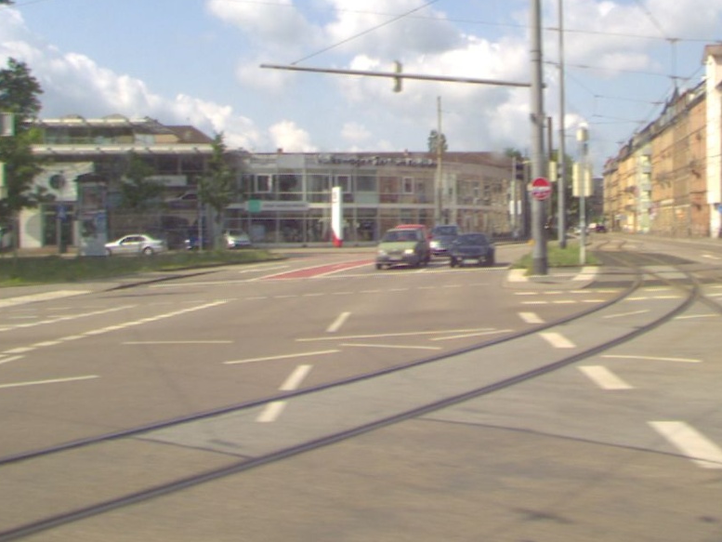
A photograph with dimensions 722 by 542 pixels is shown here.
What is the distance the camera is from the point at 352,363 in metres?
10.1

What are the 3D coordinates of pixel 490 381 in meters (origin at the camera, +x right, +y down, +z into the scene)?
(1.25, 1.01, 8.74)

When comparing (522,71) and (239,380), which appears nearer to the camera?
(239,380)

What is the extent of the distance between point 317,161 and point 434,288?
2163 inches

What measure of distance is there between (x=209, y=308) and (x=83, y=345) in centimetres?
582

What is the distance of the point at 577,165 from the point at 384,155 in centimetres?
4661

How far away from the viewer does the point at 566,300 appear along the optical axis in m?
18.1

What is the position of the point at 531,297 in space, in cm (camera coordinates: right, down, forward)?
(356, 51, 1868)

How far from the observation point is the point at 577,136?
31848mm

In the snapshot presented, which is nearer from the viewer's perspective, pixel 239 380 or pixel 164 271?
pixel 239 380

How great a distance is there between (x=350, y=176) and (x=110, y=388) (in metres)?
67.9

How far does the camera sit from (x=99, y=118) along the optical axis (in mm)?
78946

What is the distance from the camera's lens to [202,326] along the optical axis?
45.3ft

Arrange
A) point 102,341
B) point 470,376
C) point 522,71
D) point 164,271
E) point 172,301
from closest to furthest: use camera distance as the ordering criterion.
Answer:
point 470,376
point 102,341
point 172,301
point 522,71
point 164,271

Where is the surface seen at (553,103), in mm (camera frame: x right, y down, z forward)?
(10308, -8567, 47706)

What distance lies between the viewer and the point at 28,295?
2356cm

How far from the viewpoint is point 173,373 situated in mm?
9516

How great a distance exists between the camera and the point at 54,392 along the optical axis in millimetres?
8505

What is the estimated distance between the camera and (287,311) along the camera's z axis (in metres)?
16.2

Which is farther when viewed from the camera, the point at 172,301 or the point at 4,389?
the point at 172,301

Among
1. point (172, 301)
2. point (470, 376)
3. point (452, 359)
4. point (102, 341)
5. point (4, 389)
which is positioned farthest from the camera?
point (172, 301)

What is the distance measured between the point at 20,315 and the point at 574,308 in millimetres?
10125

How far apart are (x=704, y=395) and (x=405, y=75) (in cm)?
2002
